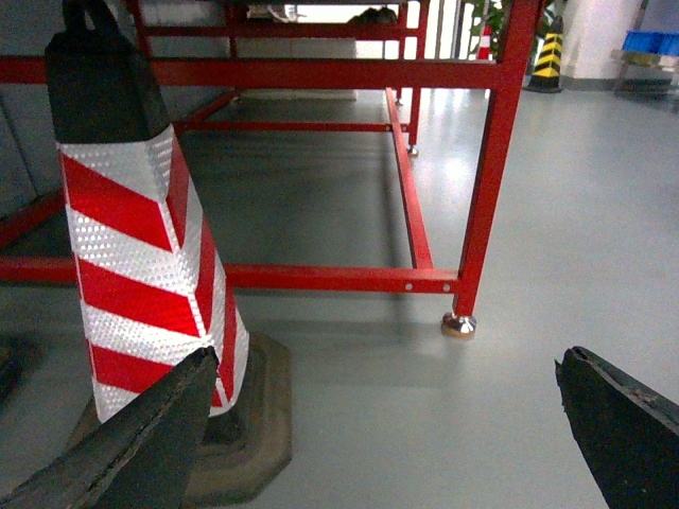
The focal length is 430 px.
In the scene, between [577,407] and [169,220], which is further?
[169,220]

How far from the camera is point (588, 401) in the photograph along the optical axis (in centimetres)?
8.6

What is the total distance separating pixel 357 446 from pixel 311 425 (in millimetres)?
91

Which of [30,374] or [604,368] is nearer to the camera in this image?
[604,368]

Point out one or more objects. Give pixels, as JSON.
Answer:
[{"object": "yellow-and-black cone", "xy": [546, 59]}]

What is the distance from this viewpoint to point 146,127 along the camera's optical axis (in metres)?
0.485

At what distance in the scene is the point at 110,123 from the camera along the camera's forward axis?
18.44 inches

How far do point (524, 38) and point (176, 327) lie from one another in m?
0.665

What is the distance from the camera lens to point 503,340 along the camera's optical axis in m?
0.954

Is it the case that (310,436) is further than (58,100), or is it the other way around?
(310,436)

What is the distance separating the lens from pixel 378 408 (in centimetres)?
79.1

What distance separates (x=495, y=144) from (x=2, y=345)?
1.044 meters

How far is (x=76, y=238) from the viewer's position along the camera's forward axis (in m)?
0.514

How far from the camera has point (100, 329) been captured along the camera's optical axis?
1.860 ft

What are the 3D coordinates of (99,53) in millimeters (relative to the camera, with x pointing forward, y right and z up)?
(445, -262, 224)

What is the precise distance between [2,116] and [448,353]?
4.725 ft

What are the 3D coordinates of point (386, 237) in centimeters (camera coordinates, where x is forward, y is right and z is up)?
(137.4, 12.9, 8.8)

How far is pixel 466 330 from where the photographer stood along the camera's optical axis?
0.962 meters
